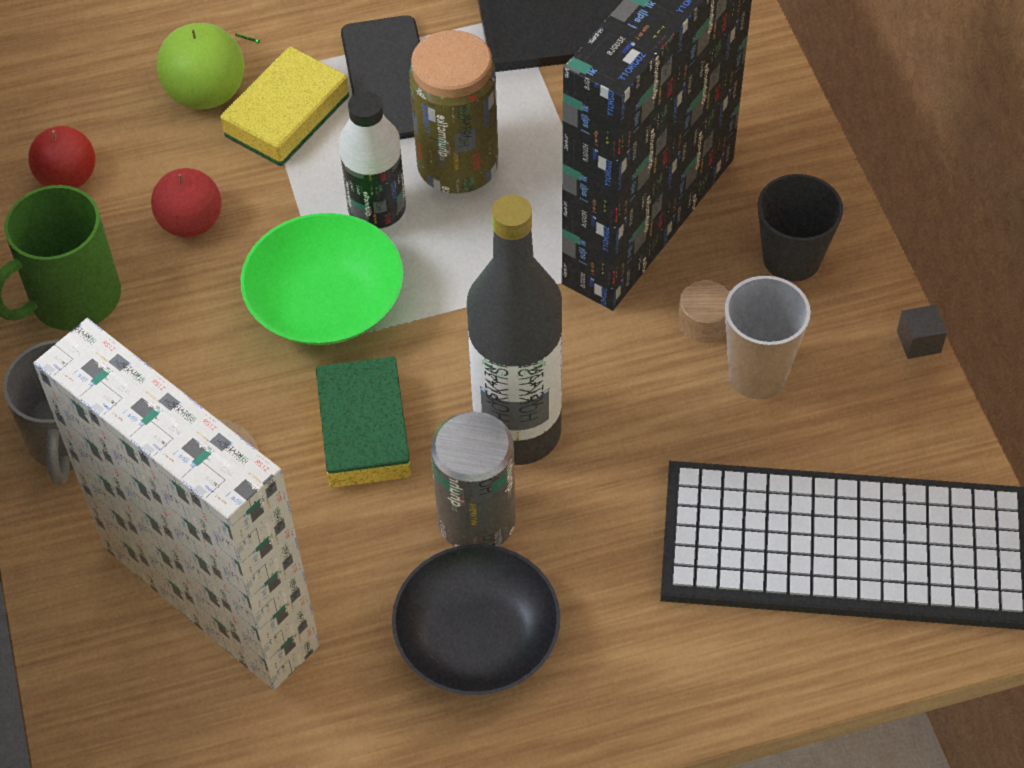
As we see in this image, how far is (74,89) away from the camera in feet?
6.451

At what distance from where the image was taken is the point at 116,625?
1.636m

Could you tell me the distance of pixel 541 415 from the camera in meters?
1.661

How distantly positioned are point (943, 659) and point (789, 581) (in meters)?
0.137

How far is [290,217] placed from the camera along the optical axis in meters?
1.872

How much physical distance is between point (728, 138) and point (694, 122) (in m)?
0.115

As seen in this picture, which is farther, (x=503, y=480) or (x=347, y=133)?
(x=347, y=133)

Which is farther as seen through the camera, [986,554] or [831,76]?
[831,76]

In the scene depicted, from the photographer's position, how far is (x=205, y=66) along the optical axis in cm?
188.9

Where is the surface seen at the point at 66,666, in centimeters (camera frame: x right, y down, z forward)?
(-36.1, 22.9, 161.6)

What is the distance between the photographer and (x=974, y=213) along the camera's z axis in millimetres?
1971

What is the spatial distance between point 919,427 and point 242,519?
0.641 meters

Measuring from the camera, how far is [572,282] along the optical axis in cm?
180.9

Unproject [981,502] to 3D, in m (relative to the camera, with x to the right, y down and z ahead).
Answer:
(0.392, 0.099, 1.667)

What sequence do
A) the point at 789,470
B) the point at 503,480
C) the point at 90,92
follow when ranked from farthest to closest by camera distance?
the point at 90,92, the point at 789,470, the point at 503,480

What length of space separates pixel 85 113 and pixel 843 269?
0.747 metres

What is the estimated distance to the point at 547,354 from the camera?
5.232 feet
